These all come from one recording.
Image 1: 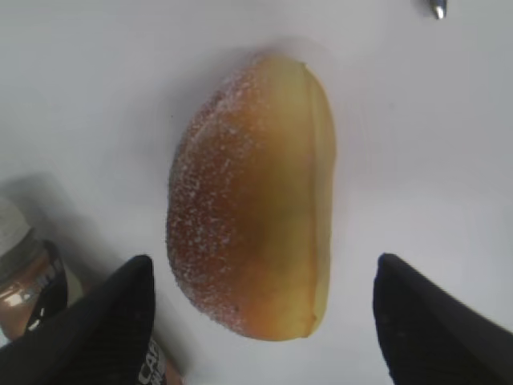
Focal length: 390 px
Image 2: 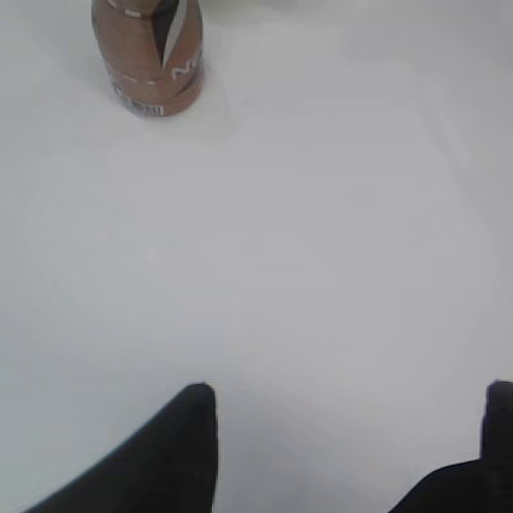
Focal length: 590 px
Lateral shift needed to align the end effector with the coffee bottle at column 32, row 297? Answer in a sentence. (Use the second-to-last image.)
With respect to the gripper tips, the lateral displacement of the coffee bottle at column 32, row 297 is 3.9 in left.
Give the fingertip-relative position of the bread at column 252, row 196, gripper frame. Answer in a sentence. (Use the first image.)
Measured from the fingertips in the gripper frame, the bread at column 252, row 196 lies 0.1 in left, 0.9 in up and 0.4 in forward.
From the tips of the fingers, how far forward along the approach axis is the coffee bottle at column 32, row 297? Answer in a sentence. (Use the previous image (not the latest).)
In the gripper's forward direction, the gap from the tips to the coffee bottle at column 32, row 297 measures 1.6 in.
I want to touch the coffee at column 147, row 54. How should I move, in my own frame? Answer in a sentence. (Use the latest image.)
I can touch the coffee at column 147, row 54 with my fingertips by moving 4.0 in left, 2.6 in up and 8.8 in forward.
